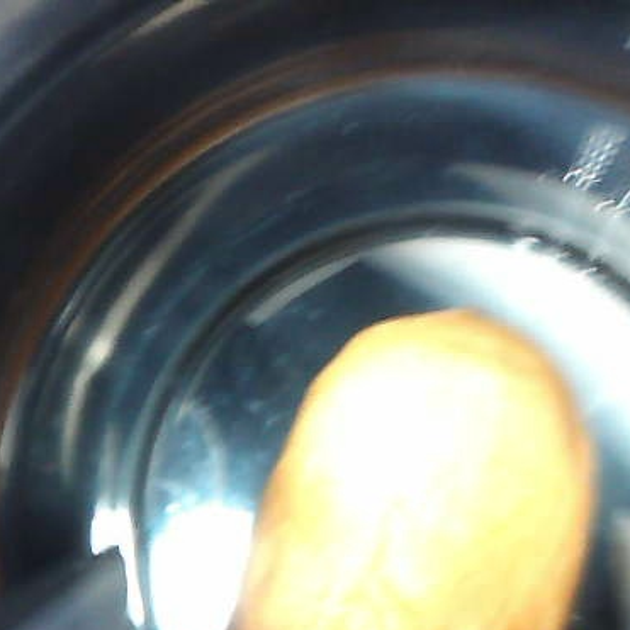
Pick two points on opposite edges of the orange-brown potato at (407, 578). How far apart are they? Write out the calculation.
Actual span ≈ 4.4 cm
Edge pixels: (256, 535), (564, 624)
Apparent span = √((564 − 256)² + (624 − 535)²) = 321 px
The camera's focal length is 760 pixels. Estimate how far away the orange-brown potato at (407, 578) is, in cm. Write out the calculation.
Depth = focal length × actual span / apparent span = 760 × 4.4 / 321 = 10.4 cm
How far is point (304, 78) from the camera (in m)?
0.14
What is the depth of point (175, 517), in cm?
17.6
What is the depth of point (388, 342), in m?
0.11
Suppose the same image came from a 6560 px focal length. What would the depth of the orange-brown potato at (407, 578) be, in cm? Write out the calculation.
Depth = focal length × actual span / apparent span = 6560 × 4.4 / 321 = 89.9 cm
